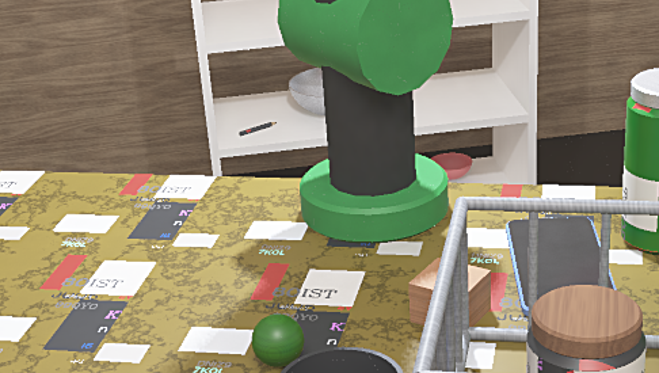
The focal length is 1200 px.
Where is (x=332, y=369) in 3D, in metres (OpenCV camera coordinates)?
(0.002, 0.110, 0.718)

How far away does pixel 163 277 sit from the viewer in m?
1.040

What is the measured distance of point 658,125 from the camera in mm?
961

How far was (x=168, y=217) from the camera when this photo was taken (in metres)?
1.147

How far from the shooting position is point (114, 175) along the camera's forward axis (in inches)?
49.10

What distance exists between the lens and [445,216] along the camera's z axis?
43.67 inches

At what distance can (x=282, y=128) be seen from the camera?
7.968 ft

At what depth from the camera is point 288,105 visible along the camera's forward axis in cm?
254.4

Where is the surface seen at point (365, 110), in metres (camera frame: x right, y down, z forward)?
(0.031, -0.066, 1.043)

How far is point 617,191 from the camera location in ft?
3.710

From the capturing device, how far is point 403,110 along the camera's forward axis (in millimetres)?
1057
